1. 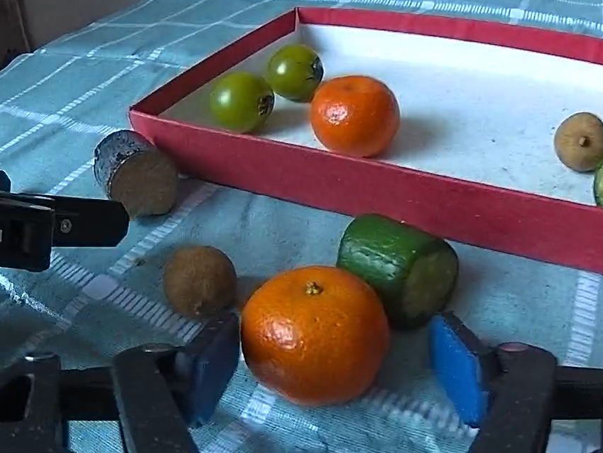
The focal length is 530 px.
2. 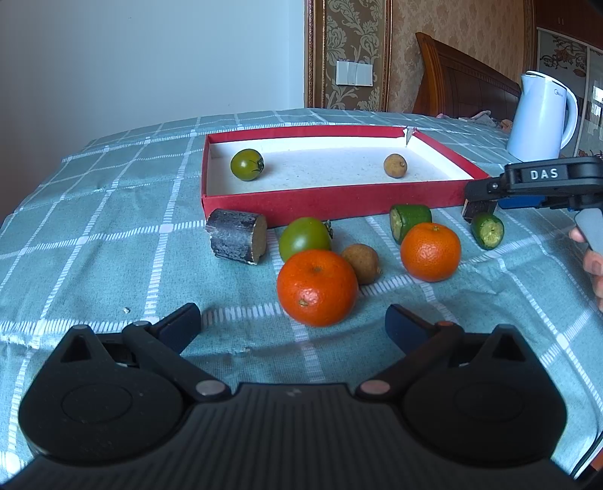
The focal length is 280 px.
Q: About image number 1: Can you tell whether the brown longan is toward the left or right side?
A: left
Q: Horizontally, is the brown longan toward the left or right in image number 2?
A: right
